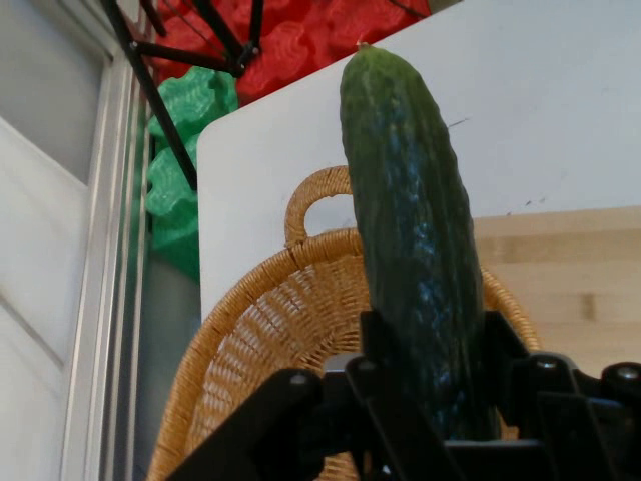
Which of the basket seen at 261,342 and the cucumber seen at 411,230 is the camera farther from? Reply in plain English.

Of the two, the basket seen at 261,342 and the cucumber seen at 411,230, the farther is the basket.

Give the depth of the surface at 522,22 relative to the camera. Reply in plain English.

From where the picture was taken, the surface at 522,22 is about 23.8in away.

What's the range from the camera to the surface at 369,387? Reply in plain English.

The surface at 369,387 has a depth from the camera of 4.9in.

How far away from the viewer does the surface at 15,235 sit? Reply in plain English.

The camera is separated from the surface at 15,235 by 25.8in.

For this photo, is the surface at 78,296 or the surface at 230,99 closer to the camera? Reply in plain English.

Between the surface at 230,99 and the surface at 78,296, the nearer to the camera turns out to be the surface at 78,296.

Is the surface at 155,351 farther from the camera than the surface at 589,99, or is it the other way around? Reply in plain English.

In this photo, of the surface at 155,351 and the surface at 589,99, the more distant one is the surface at 155,351.

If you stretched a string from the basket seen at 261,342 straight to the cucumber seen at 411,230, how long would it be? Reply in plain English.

The straight-line distance between the basket seen at 261,342 and the cucumber seen at 411,230 is 13.6in.

